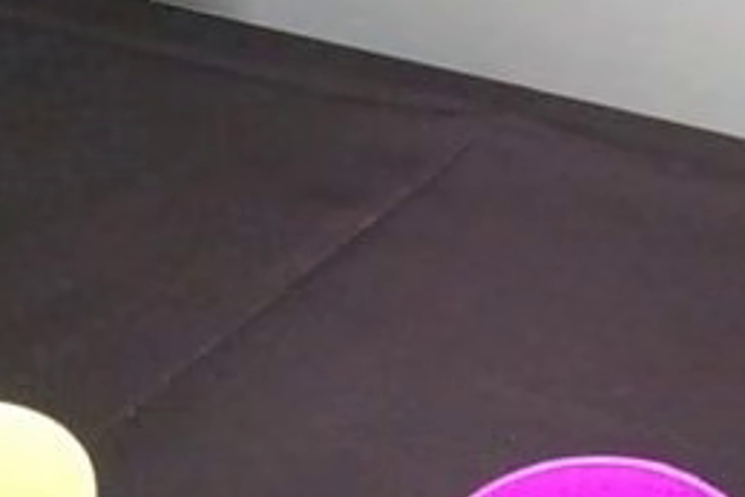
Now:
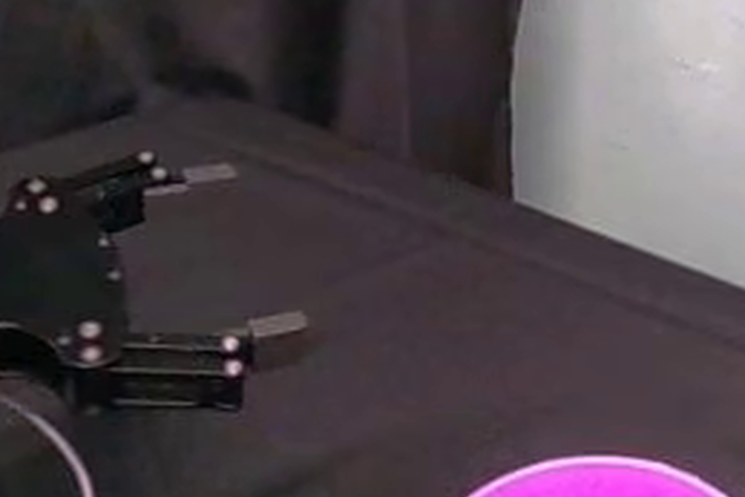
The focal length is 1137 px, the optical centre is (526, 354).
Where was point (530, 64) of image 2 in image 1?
out of view
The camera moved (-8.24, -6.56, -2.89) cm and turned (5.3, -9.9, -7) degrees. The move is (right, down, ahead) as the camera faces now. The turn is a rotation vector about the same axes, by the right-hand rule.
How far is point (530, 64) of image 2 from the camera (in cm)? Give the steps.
Match in image 1: out of view, so can't triangulate
Depth ≈ 102.1 cm
